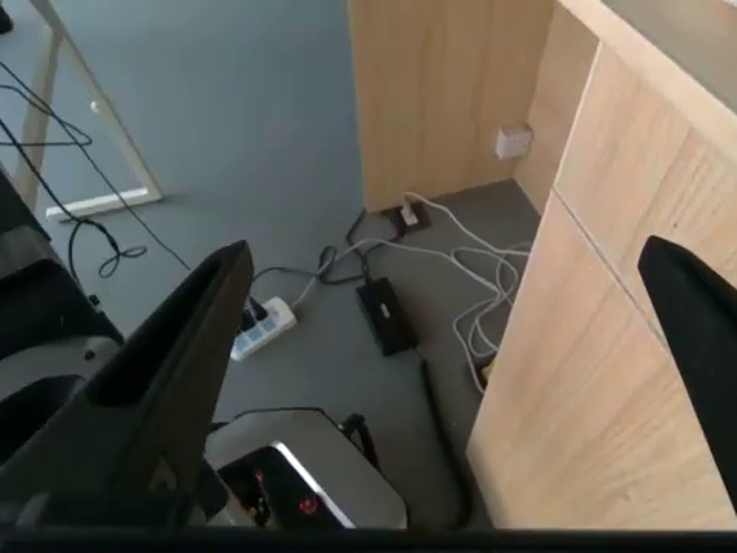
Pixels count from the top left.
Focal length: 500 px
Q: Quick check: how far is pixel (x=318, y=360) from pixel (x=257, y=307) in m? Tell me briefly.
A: Just about 0.22 m.
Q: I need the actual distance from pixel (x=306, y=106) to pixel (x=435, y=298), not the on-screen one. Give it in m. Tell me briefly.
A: Best guess: 0.84 m.
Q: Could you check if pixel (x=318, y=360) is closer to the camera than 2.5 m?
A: Yes
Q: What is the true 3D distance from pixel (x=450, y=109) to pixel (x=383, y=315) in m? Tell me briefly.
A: 0.55 m or so.
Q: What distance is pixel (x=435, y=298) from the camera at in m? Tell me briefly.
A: Maybe 1.23 m.
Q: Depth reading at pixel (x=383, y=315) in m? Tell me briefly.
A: I'd estimate 1.22 m.
